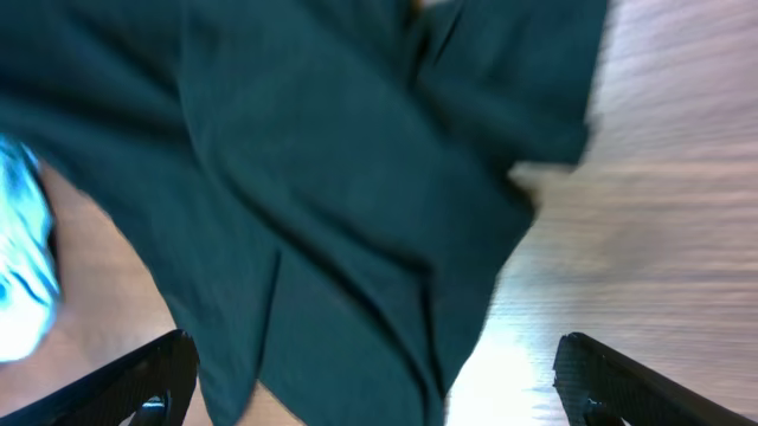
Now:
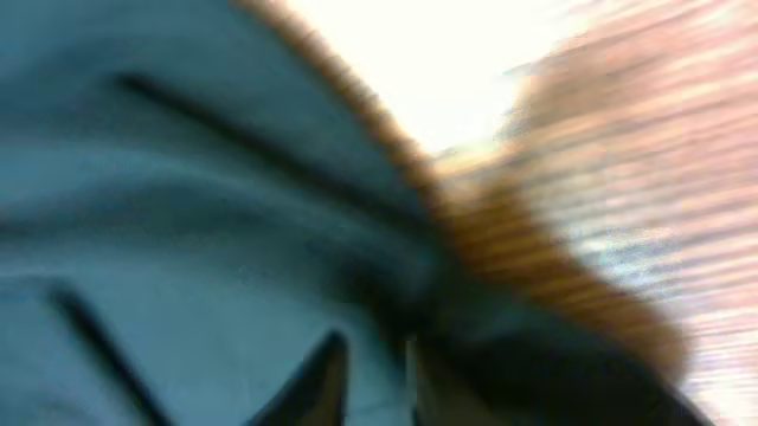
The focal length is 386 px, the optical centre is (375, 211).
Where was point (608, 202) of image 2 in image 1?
out of view
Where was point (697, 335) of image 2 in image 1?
out of view
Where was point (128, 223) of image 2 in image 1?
[454, 171]
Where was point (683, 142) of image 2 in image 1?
out of view
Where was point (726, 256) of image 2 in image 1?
out of view
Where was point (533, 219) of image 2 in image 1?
[729, 241]
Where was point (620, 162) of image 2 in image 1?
out of view
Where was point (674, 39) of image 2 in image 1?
out of view
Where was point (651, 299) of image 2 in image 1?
out of view
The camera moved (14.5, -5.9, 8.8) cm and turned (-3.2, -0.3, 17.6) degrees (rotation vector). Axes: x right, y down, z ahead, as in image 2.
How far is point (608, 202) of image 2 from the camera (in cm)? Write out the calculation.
In image 1: out of view, so can't triangulate
Estimated depth ≈ 11.9 cm
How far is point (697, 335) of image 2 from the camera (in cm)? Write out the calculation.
In image 1: out of view, so can't triangulate
Estimated depth ≈ 12.7 cm
